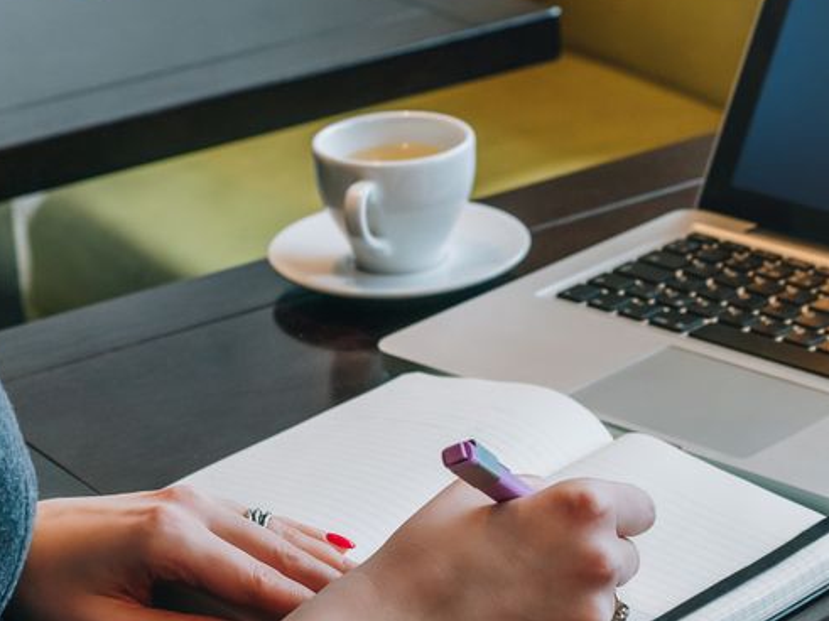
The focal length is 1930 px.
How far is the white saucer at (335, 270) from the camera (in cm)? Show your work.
Edge pixels: (266, 258), (531, 246)
Physical span ≈ 16.0 cm
Apparent span = √((531 − 266)² + (258 − 246)²) = 265 px
Depth = focal length × physical span / apparent span = 1930 × 16.0 / 265 = 116.5 cm
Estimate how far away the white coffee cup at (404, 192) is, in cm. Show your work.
Edge pixels: (311, 155), (477, 155)
Physical span ≈ 9.7 cm
Apparent span = 477 − 311 = 166 px
Depth = focal length × physical span / apparent span = 1930 × 9.7 / 166 = 112.8 cm
